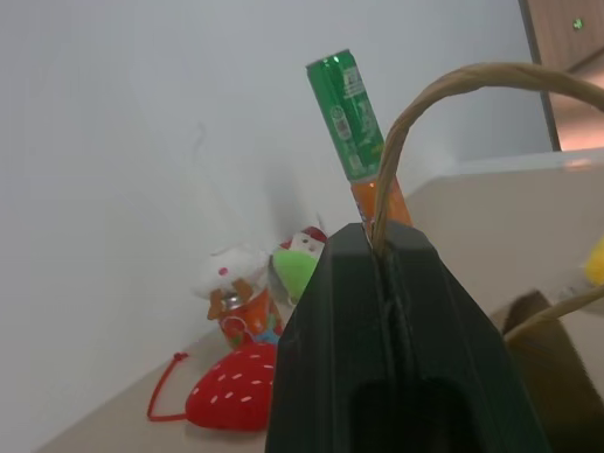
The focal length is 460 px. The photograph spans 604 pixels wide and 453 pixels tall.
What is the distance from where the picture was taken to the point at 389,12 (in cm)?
83.8

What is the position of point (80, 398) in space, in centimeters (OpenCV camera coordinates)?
(-25.3, 19.7, 55.4)

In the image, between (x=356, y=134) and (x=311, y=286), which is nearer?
(x=311, y=286)

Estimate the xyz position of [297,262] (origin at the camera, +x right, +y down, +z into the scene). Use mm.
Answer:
(-5, 45, 601)

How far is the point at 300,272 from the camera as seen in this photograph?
59.6cm

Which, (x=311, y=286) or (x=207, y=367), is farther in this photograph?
(x=207, y=367)

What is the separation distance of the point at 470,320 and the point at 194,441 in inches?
16.85

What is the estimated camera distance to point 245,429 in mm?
412

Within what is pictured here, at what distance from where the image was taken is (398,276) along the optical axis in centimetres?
7.1

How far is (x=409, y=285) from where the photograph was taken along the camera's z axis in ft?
0.23

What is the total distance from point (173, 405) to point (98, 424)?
94mm

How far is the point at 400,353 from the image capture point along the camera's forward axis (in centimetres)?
6.3

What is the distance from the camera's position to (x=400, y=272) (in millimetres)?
71

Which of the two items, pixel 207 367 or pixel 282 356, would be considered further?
pixel 207 367

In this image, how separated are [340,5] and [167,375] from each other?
638mm

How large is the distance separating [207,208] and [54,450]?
0.32 m

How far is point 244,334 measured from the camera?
49.1 centimetres

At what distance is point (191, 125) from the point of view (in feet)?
2.07

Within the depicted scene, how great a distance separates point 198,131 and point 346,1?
0.37m

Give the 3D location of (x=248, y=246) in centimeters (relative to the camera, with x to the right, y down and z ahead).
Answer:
(-5.7, 2.1, 50.5)
